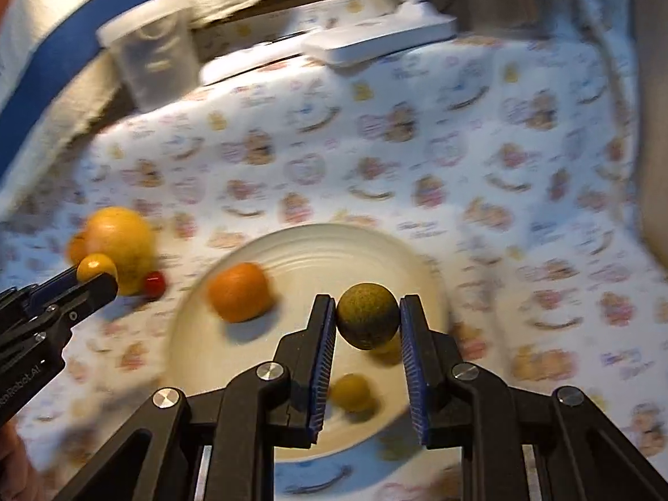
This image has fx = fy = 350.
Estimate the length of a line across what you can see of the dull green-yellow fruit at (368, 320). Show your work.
Actual size ~ 2.4 cm
Edge pixels: (362, 283), (373, 349)
Apparent size = sqrt((373 - 362)**2 + (349 - 283)**2) = 67 px
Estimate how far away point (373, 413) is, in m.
0.172
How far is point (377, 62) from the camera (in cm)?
26.6
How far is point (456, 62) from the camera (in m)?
0.267
